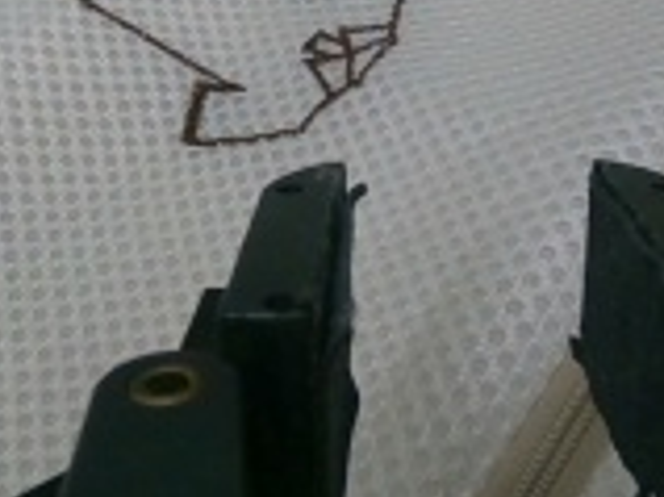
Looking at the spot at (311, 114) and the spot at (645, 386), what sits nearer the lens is the spot at (645, 386).
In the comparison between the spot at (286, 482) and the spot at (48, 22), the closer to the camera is the spot at (286, 482).
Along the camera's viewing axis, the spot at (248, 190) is 0.176 m out.
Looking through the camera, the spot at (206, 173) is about 0.179 m away.
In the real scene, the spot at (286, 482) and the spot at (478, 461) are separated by 0.073 m, point to point.
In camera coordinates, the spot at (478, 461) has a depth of 0.145 m.
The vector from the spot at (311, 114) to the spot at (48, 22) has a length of 0.061 m.
